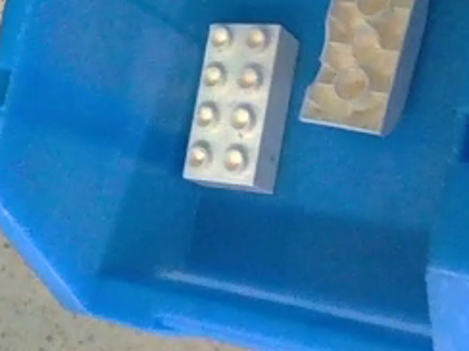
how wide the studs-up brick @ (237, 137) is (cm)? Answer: That'd be about 3.6 centimetres.
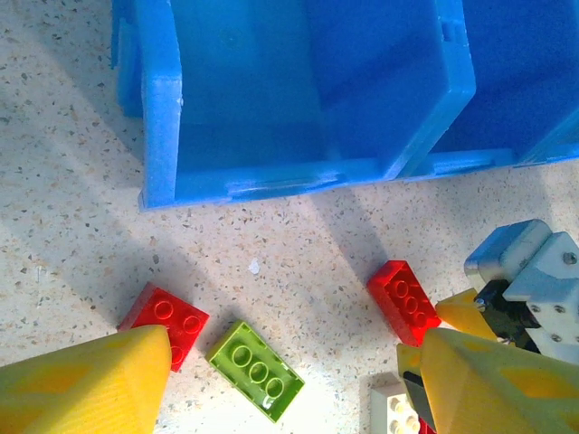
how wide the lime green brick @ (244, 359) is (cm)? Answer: That'd be about 3.1 centimetres.
